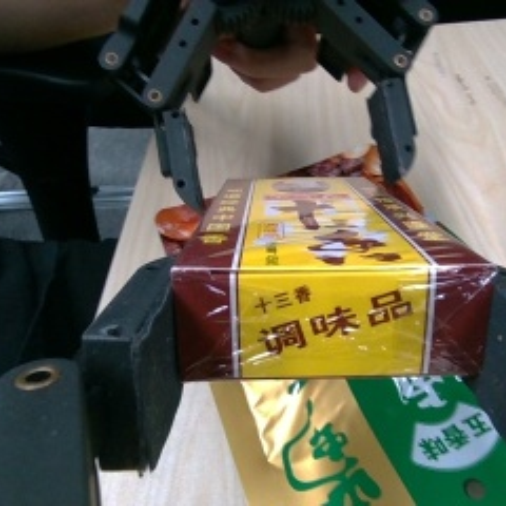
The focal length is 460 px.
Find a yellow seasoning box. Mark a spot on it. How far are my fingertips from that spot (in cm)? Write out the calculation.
Where the fingertips would meet: pixel (313, 288), depth ≈ 11.2 cm
Yellow seasoning box: pixel (327, 281), depth ≈ 8.3 cm
Forward = object depth − fingertip depth = 8.3 − 11.2 = -2.9 cm
Right of the fingertips ≈ 0.0 cm
Down from the fingertips ≈ -0.3 cm
Straight-line distance = √(forward² + right² + down²) = √((-2.9)² + 0.0² + (-0.3)²) = 2.9 cm
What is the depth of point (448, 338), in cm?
8.6
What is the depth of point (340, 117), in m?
0.37
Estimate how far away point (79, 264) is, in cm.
36.7
